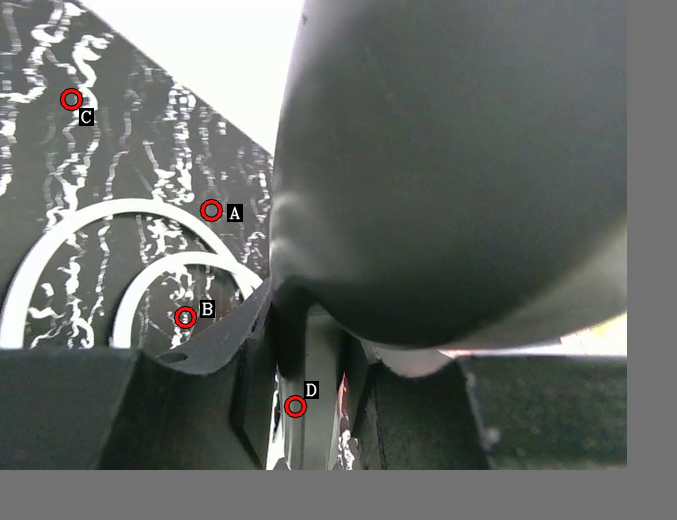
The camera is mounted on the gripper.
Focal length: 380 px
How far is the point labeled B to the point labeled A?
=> Estimated: 6.5in.
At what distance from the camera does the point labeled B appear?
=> 16.5in, roughly.
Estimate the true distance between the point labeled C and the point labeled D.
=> I'd say 17.2in.
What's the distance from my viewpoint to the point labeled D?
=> Close to 4.2in.
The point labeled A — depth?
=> It's about 20.7in away.
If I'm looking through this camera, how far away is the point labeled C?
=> Close to 15.9in.
